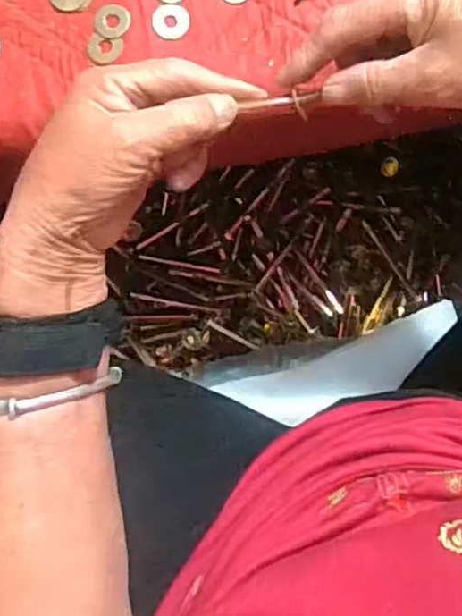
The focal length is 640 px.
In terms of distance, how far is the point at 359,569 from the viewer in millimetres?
312

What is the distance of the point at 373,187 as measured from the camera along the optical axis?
679 mm

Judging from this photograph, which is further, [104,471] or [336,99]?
[104,471]

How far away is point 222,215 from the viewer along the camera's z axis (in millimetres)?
644

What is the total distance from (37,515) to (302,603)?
12.3 cm

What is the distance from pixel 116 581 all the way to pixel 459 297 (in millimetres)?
558

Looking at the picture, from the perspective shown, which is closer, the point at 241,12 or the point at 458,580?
the point at 458,580

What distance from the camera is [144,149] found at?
292 millimetres

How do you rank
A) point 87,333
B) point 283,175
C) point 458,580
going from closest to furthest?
point 458,580 → point 87,333 → point 283,175

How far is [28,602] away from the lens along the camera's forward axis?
32.3 centimetres

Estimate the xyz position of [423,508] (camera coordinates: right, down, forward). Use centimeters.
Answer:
(10.3, 10.3, 35.4)

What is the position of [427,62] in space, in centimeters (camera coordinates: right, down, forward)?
(9.0, -11.3, 26.8)

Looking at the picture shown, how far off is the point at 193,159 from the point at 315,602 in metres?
0.211

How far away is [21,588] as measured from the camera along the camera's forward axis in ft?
1.056

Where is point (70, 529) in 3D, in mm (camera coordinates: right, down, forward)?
(-70, 96, 331)

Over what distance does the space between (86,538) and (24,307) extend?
0.366ft

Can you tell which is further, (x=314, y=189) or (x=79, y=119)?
(x=314, y=189)

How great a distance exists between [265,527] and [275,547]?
1.3cm

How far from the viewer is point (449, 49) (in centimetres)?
26.1

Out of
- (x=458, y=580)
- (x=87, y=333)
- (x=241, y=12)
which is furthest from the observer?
(x=241, y=12)

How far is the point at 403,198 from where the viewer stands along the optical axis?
0.697 m

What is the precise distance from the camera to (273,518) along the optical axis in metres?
0.369

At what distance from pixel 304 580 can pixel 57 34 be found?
326 millimetres
